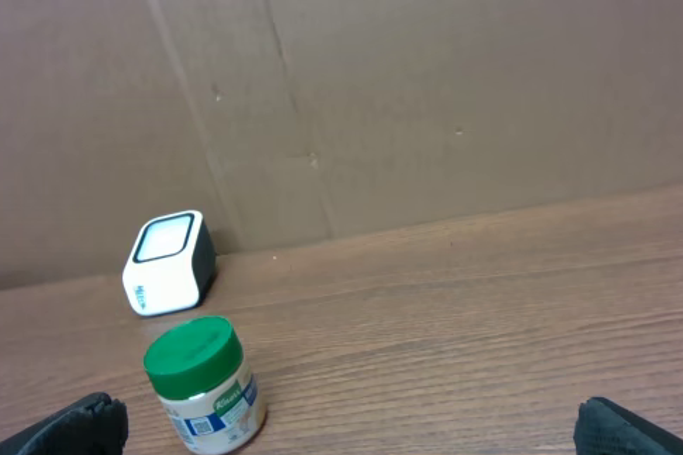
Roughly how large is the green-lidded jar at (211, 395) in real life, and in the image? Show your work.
Physical size ~ 9.9 cm
Edge pixels: (177, 326), (237, 445)
Size in the image = sqrt((237 - 177)**2 + (445 - 326)**2) = 133 px
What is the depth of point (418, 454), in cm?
30.0
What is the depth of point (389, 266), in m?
0.54
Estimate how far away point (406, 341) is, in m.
0.41
